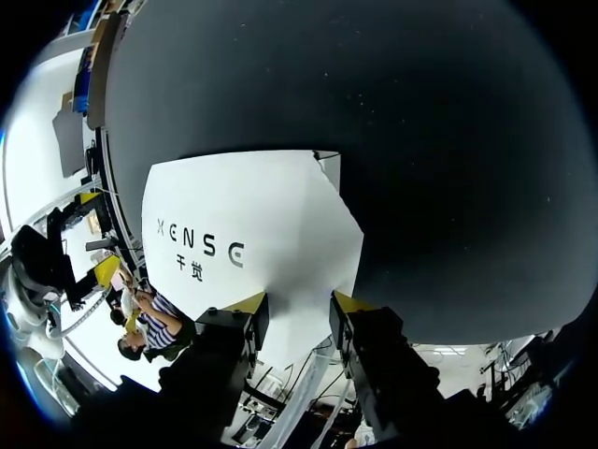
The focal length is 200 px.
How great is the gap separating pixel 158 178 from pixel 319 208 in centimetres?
19.1

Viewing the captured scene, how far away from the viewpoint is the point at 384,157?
111mm

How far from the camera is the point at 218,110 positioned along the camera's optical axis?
5.87 inches

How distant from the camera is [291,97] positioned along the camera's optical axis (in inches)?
4.71

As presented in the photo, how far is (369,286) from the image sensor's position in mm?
153

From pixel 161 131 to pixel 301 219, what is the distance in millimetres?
250

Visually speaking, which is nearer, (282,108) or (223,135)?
(282,108)

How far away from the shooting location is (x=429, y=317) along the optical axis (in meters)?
0.14

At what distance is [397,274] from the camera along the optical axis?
0.449 feet

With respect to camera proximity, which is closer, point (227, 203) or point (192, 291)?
point (227, 203)

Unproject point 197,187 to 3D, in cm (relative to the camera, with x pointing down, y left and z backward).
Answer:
(-3.0, 8.4, -14.1)

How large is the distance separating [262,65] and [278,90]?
3.1cm

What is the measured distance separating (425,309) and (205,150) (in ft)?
0.85

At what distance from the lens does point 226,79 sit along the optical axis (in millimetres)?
132

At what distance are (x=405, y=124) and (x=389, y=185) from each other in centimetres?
4.1

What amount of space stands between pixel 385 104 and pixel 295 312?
14.4 cm

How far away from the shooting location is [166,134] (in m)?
0.20

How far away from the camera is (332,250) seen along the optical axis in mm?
113

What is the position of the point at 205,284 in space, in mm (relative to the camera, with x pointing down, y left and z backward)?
(51, 83, -149)

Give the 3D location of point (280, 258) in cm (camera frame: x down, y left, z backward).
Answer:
(2.0, 1.2, -11.4)

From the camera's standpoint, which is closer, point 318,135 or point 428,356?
point 318,135

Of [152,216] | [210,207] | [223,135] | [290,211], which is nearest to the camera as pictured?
[290,211]

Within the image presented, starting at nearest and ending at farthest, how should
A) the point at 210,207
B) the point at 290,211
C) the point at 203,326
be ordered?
the point at 203,326
the point at 290,211
the point at 210,207
